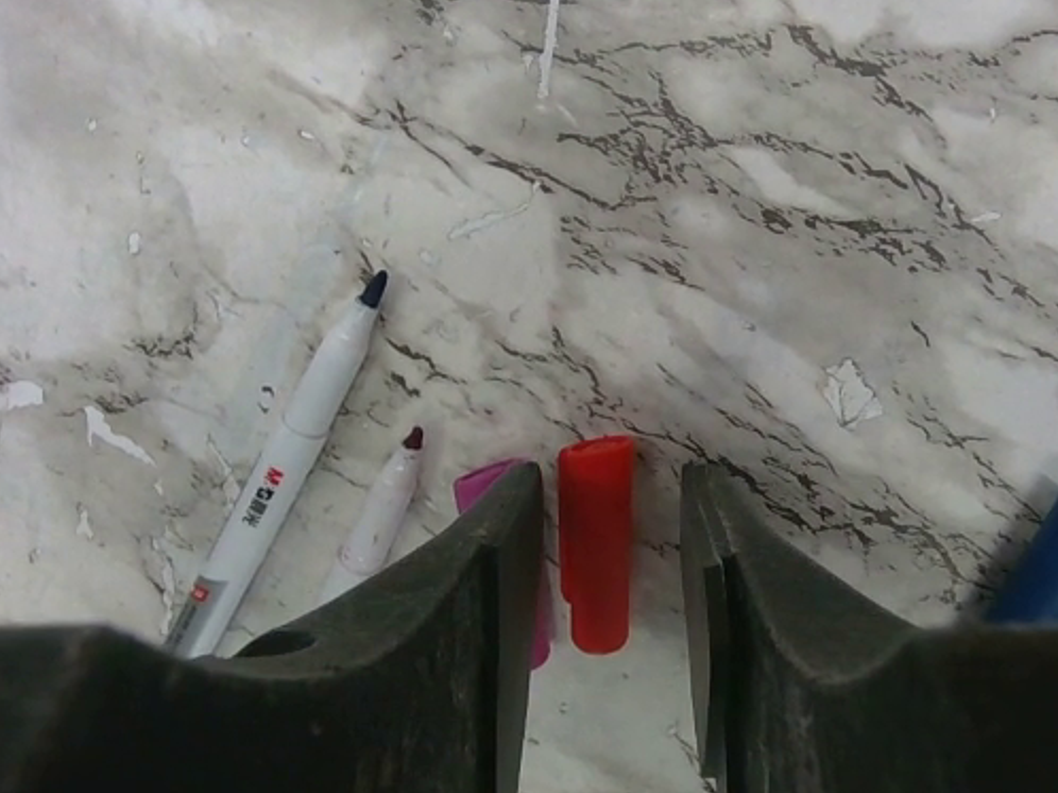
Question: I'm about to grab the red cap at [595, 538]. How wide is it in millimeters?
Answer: 14 millimeters

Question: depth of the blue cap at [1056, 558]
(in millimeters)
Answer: 132 millimeters

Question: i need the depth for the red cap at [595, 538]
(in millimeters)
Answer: 151 millimeters

